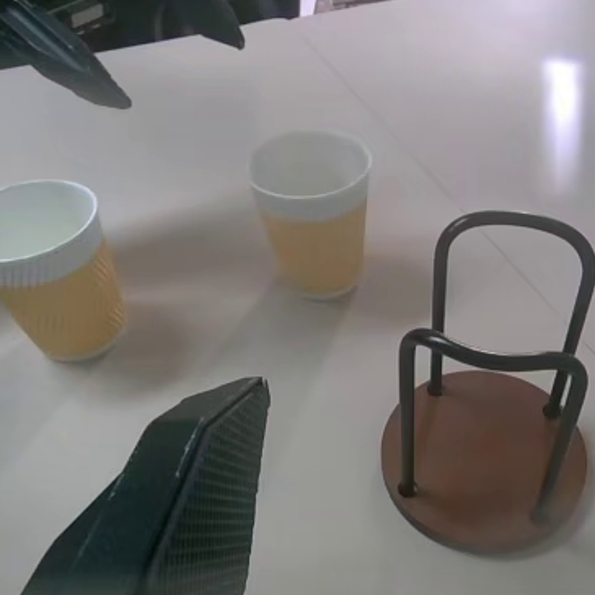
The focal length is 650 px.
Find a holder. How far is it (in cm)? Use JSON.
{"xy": [484, 431], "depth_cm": 33.6}
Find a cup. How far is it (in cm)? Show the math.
Position in the image: (31, 235)
Edges: (4, 305), (100, 224)
Span in the image = √((100 − 4)² + (305 − 224)²) = 126 px
Real span ≈ 6.8 cm
Depth = focal length × real span / span in the image = 650 × 6.8 / 126 = 35.1 cm
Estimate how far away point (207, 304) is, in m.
0.41
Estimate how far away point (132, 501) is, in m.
0.07
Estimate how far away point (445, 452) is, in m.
0.33
